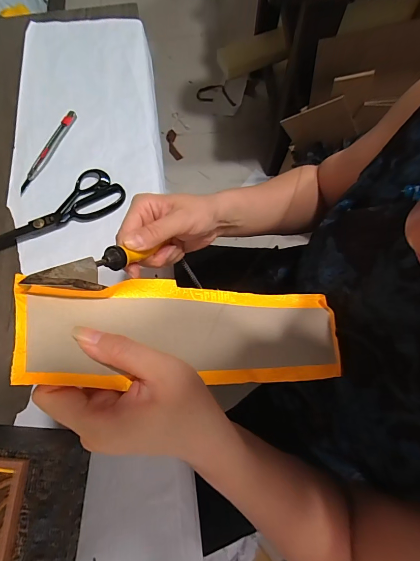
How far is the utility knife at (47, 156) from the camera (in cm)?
54.3
